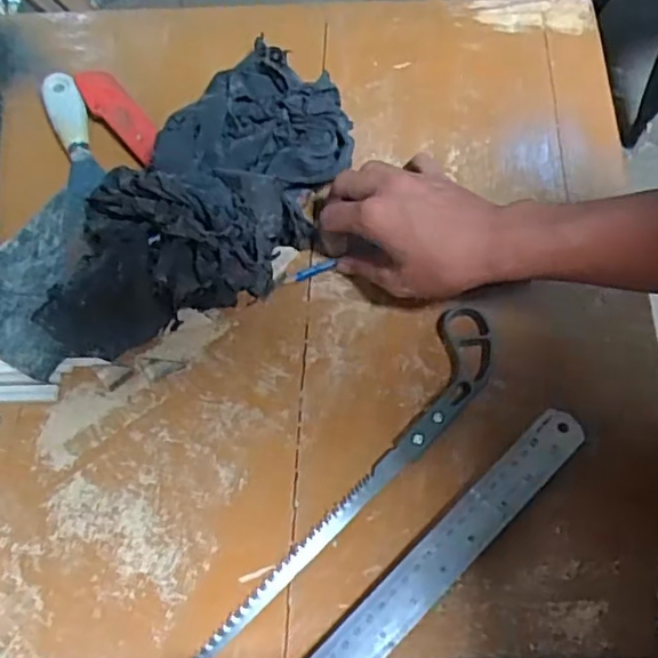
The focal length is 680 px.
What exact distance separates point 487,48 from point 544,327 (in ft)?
0.91

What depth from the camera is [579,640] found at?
0.39m

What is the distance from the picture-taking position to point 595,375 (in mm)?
467

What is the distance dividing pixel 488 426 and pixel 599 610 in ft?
0.41

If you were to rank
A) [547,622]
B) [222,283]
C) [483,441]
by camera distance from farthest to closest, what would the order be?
1. [222,283]
2. [483,441]
3. [547,622]

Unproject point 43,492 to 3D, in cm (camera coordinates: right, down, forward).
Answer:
(-18.8, 10.8, 44.7)

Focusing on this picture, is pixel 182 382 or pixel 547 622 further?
pixel 182 382

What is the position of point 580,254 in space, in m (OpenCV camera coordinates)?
(0.144, -0.043, 0.388)

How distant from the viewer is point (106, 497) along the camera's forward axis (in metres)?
0.44

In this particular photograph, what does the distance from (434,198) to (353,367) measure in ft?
0.42

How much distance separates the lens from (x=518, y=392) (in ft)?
1.50

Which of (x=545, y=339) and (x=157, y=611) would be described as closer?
(x=157, y=611)

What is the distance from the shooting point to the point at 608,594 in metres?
0.40

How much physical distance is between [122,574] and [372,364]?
0.21 m

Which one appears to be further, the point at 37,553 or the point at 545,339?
the point at 545,339

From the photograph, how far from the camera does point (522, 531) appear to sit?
41.9 cm

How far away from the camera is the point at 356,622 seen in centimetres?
39.7

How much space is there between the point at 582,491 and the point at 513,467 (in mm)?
46

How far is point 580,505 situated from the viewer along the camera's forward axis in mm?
425

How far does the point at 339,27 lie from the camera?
62.7 centimetres

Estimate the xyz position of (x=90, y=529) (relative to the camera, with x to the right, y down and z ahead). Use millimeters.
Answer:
(-152, 128, 434)

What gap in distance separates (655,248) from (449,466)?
0.587 ft

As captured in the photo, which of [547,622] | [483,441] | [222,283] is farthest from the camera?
[222,283]
